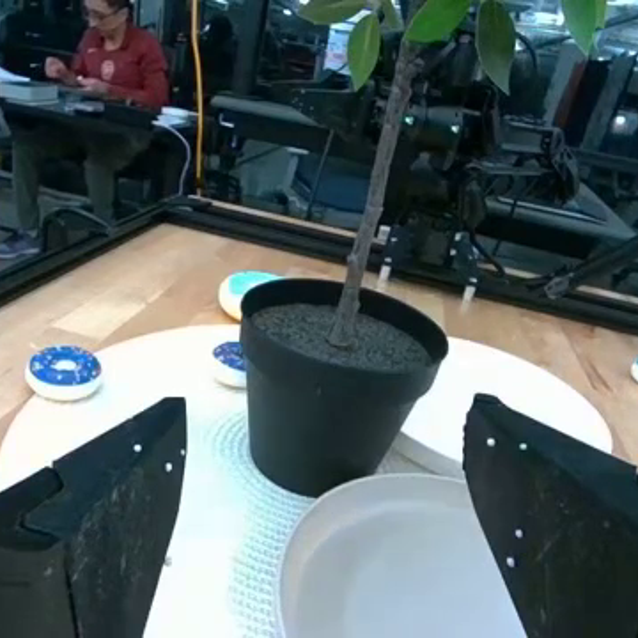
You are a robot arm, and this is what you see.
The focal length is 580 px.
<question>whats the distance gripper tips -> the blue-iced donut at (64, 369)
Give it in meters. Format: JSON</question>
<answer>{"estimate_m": 0.318}</answer>
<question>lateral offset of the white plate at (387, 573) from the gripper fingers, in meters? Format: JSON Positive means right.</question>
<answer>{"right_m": 0.046}</answer>
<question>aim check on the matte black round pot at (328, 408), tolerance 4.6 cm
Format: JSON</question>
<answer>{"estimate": false}</answer>
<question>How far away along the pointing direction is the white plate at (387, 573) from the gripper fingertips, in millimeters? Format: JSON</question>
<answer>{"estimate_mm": 136}</answer>
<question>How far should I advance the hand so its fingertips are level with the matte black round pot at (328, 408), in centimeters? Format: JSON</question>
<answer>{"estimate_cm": 17.2}</answer>
